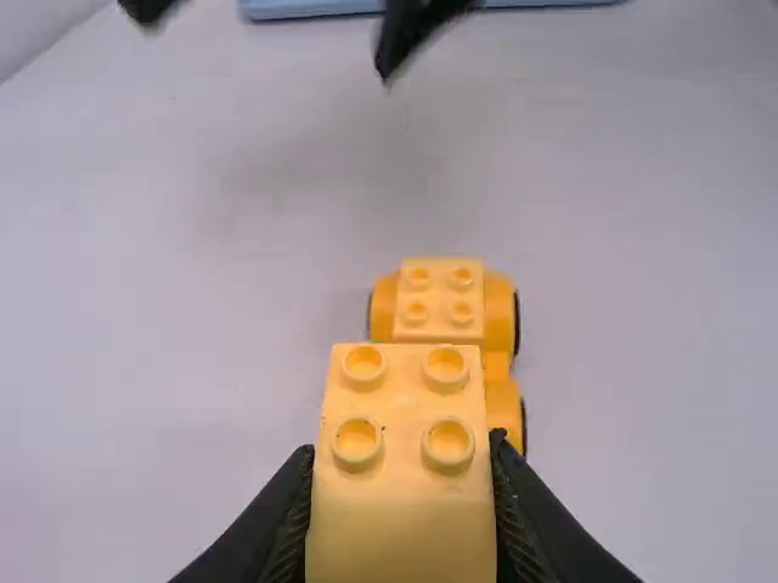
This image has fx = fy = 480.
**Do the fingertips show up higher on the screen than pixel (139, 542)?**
yes

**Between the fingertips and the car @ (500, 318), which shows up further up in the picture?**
the car @ (500, 318)

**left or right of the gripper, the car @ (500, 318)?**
right

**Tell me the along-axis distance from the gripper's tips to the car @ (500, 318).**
approx. 76 mm

